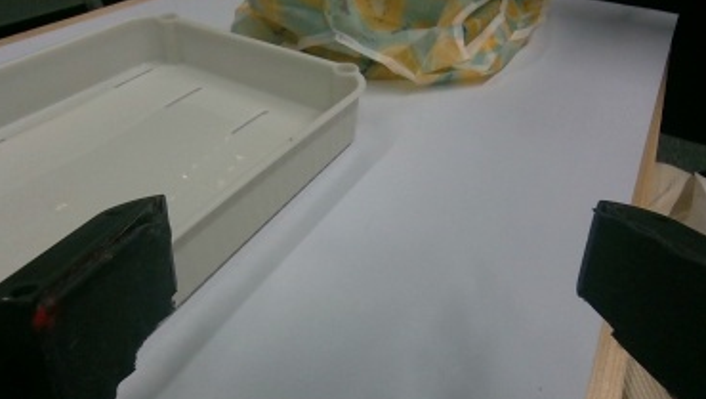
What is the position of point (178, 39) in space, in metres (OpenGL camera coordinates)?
(-0.138, 0.126, -0.320)

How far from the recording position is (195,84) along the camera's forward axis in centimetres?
30.8

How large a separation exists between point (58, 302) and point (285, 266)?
0.455 ft

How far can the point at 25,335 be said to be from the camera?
5.3cm

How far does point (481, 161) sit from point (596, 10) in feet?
1.120

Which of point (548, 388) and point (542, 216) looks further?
point (542, 216)

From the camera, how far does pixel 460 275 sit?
0.634ft

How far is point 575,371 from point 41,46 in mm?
466

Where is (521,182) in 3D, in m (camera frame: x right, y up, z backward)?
(0.098, 0.010, -0.244)

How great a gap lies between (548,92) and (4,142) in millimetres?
380

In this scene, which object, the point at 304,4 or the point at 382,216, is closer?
the point at 382,216

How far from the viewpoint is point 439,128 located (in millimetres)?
282

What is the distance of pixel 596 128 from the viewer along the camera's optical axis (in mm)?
289

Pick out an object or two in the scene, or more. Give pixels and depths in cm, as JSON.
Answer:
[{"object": "cream tray", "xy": [249, 147], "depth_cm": 25.6}, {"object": "bag", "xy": [401, 16], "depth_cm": 31.5}]

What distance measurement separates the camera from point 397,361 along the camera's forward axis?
161 millimetres

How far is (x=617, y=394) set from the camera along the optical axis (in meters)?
0.157

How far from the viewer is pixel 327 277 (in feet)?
0.620

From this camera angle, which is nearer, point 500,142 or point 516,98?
point 500,142
